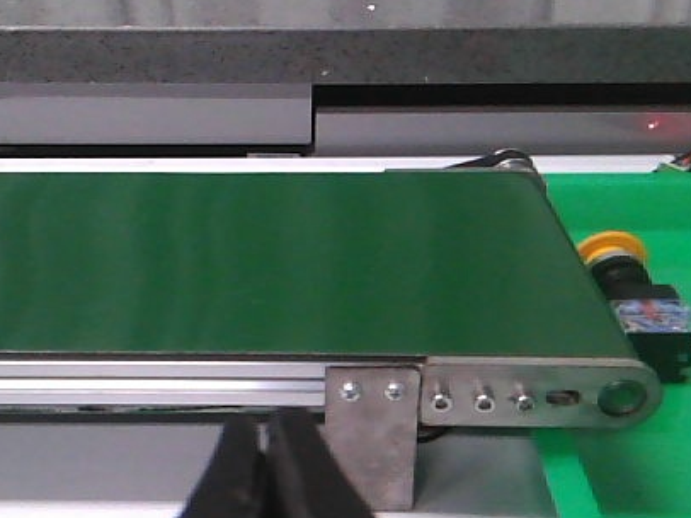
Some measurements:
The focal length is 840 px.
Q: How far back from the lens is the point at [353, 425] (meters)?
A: 0.305 m
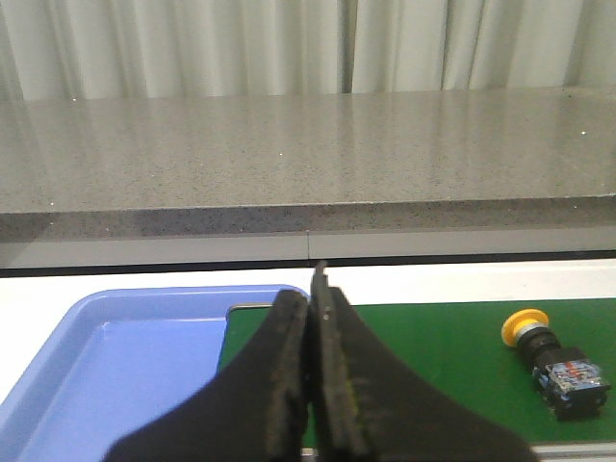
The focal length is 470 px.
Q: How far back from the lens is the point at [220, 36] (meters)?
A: 1.118 m
